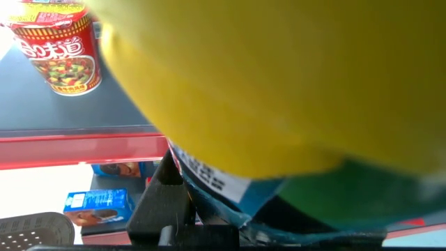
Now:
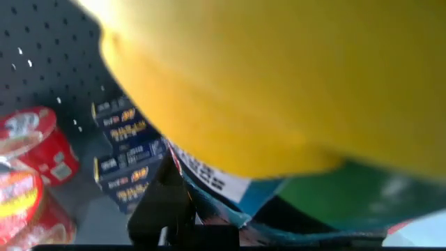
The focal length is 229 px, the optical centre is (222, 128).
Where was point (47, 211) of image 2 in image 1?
[88, 31]
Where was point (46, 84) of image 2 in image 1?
out of view
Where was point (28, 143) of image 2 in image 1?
out of view
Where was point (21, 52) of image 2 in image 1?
out of view
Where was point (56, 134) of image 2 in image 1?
out of view
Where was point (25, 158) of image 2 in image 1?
out of view
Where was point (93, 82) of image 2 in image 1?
out of view
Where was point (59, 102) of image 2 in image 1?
out of view
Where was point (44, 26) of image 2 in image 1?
out of view
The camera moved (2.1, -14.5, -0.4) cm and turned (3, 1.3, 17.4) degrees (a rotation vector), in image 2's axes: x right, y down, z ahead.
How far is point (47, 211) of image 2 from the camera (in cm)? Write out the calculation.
Same point in image 1: (88, 31)
Lens distortion: small
With the camera's turn undone = (88, 31) rotated by (-3, -1.3, -17.4) degrees = (62, 88)
Parallax in y = 88 - 211 = -123 px
Pixels from centre = 88 - 128 = -40 px
Depth = (focal length × move down - pixels from centre × move ahead) / parallax = (229 × (-14.5) - (-40) × (-0.4)) / (-123) = (-3320.5 - 16) / (-123) = -3336.5 / (-123) = 27.1 cm
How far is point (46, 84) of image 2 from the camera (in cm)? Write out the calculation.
Same point in image 1: out of view, so can't triangulate
Depth by eye ≈ 36.7 cm
